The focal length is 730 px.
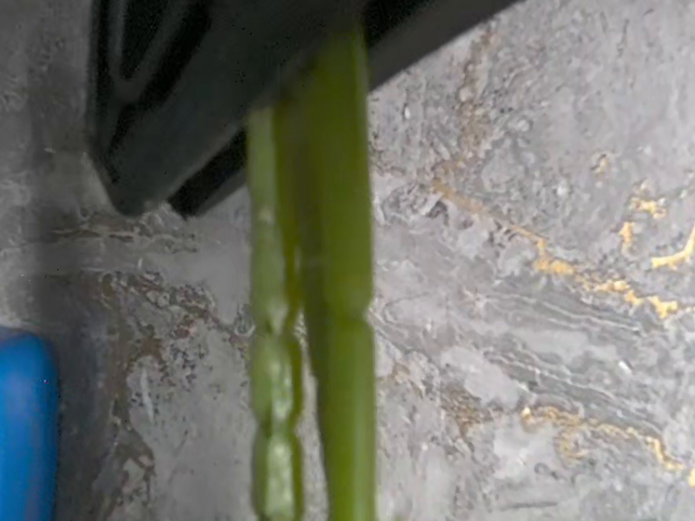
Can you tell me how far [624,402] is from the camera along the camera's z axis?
0.150 metres

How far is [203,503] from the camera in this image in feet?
0.492

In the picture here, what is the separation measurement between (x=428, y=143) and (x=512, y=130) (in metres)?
0.017

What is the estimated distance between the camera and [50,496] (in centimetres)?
14.3

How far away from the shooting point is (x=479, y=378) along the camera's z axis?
0.150m

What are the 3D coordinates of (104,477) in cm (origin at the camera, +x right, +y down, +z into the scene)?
(-5.3, 4.4, 15.0)

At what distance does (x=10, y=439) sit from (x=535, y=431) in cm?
10.1

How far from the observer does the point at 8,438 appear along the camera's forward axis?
0.121 meters

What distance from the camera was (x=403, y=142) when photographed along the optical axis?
0.487 feet

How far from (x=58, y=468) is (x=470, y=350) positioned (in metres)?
0.090

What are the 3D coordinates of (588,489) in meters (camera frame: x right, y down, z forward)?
(0.048, 0.044, 0.150)

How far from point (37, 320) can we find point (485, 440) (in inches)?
3.81

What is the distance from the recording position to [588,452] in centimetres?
15.0

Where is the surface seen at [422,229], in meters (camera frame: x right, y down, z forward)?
(0.014, -0.005, 0.149)

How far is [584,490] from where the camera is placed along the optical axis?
15.0 centimetres

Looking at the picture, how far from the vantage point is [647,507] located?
0.493ft
